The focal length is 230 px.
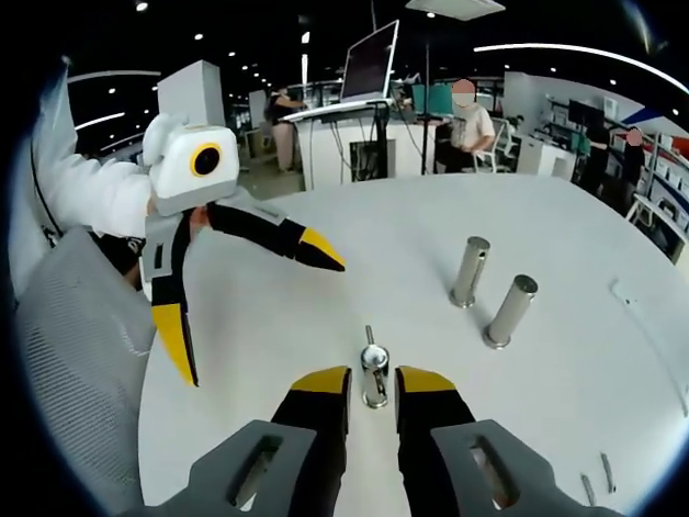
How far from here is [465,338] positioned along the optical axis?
0.532 feet

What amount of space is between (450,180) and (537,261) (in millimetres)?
297

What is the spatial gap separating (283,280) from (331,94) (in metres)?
5.37

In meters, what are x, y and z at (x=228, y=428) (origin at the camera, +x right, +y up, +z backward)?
(-0.084, -0.118, -0.117)

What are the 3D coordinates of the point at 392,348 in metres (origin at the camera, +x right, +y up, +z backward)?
(0.036, -0.068, -0.166)

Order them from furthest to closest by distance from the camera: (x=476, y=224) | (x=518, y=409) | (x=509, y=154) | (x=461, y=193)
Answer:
(x=509, y=154) → (x=461, y=193) → (x=476, y=224) → (x=518, y=409)

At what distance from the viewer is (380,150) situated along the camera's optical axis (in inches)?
29.14

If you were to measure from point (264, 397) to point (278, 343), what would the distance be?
50 millimetres

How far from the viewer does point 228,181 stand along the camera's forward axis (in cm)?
17.3

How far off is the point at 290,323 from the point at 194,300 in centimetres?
13.1

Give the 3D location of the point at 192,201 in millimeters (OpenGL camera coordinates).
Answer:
(-121, 45, -153)

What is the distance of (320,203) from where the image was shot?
0.40 meters

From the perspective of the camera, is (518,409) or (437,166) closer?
(518,409)

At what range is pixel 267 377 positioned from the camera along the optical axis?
6.04 inches

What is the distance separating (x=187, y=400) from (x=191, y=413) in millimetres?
14

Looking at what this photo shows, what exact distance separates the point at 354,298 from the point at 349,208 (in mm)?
195

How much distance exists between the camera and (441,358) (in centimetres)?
15.2

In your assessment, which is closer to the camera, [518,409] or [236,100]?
[518,409]

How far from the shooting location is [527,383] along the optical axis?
116mm

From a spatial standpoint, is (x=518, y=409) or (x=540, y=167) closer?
(x=518, y=409)

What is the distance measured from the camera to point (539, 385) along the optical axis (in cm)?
11.1

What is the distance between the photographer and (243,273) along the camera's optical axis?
258 millimetres

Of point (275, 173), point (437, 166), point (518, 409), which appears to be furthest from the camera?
point (275, 173)
